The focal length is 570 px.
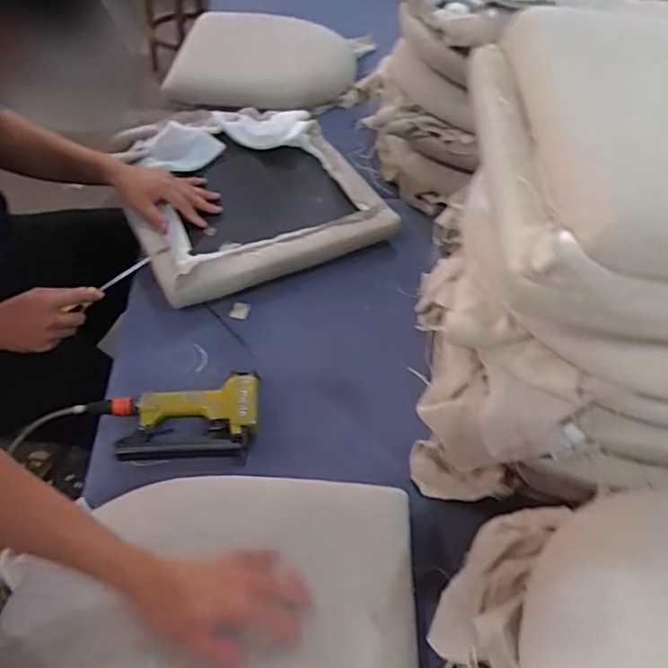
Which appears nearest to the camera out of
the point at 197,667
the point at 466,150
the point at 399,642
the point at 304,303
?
the point at 197,667

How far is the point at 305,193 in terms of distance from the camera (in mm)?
1147

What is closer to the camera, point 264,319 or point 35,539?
point 35,539

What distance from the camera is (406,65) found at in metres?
1.246

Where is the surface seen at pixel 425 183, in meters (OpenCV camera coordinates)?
(0.209, -0.344, 1.309)

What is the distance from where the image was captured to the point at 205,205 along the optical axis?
1081 mm

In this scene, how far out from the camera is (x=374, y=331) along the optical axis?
102.4 cm

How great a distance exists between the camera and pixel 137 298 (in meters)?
1.036

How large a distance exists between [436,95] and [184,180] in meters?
0.550

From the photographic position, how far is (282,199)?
1144mm

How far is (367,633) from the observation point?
62.9 cm

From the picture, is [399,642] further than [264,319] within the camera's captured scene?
No

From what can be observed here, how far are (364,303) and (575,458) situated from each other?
471 millimetres

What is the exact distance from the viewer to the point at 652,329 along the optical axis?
53.8 cm

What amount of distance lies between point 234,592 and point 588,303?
1.473ft

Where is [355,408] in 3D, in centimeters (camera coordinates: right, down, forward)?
(3.4, 11.8, 90.9)

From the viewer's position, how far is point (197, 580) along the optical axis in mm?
588

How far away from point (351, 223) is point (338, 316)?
0.601ft

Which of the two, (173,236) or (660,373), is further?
(173,236)

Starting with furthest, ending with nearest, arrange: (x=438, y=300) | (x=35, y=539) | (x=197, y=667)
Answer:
(x=438, y=300) → (x=197, y=667) → (x=35, y=539)

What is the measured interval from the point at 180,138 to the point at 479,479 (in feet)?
2.912

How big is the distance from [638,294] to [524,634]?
0.327 meters

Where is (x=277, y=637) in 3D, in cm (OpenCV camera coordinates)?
(-5.9, 32.0, 60.4)
